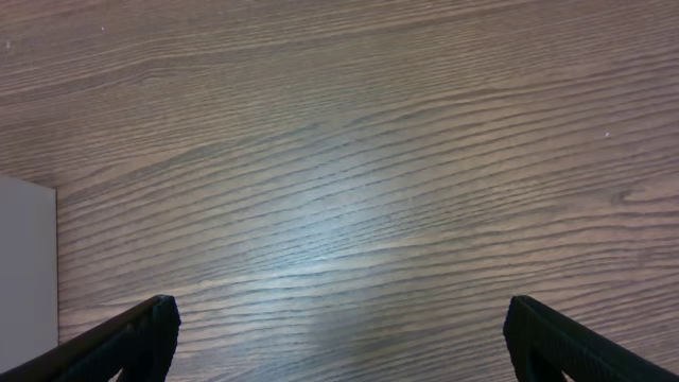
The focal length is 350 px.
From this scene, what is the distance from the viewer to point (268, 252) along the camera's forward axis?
0.288m

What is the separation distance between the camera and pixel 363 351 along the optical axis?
10.52 inches

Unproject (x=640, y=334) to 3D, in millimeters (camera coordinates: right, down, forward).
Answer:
(236, 113, 265)

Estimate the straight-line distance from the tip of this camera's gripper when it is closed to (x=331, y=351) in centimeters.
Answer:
19.6

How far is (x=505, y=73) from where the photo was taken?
0.322 metres

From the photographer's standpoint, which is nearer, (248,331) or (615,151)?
(248,331)

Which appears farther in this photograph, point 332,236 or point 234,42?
point 234,42

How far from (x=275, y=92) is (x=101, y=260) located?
0.690ft

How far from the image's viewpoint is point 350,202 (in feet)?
0.973

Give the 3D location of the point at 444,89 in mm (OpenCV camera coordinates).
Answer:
(100, -93, 320)

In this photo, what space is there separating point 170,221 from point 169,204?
1.5 centimetres

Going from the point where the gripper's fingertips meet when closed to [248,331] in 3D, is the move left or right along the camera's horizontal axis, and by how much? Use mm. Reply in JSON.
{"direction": "left", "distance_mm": 70}

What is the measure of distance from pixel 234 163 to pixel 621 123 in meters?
0.350

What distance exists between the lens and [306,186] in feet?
0.988

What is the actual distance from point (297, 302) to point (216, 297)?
0.066 meters

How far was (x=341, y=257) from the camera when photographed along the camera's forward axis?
28.6 cm

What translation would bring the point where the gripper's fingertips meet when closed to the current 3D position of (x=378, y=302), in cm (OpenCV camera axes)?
(3.4, 5.6, 18.1)

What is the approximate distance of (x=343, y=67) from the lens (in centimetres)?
32.9

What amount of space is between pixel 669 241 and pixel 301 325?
1.015 ft

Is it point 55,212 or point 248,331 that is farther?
point 55,212

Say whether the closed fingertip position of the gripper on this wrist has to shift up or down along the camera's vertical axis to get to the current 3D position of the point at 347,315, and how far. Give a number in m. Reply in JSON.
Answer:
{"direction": "down", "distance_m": 0.066}

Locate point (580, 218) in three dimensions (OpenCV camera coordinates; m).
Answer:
(0.206, 0.024, 0.288)

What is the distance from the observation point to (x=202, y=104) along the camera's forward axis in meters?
0.323

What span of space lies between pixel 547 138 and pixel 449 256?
0.141 m

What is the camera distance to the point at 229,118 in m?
0.319
